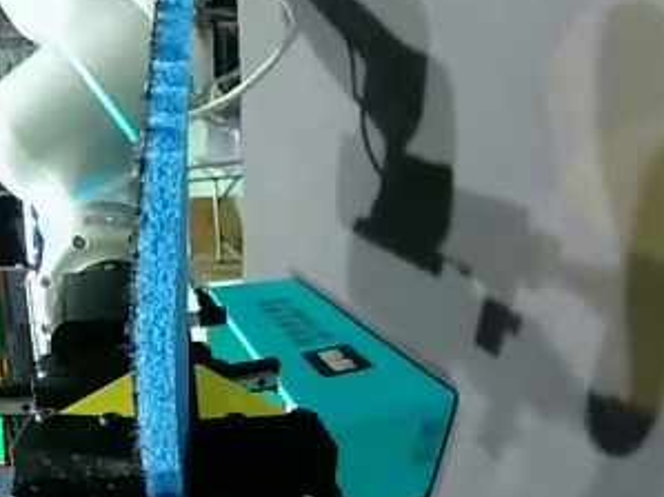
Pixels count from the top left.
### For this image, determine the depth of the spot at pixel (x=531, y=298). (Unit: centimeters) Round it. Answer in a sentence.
The distance from the camera to the spot at pixel (x=531, y=298) is 33 centimetres.

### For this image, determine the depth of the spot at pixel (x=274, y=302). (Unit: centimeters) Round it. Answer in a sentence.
The distance from the camera to the spot at pixel (x=274, y=302) is 60 centimetres.

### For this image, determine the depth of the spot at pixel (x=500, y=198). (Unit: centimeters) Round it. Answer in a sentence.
The distance from the camera to the spot at pixel (x=500, y=198) is 35 centimetres.

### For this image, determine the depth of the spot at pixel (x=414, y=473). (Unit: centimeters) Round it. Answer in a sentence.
The distance from the camera to the spot at pixel (x=414, y=473) is 41 centimetres.

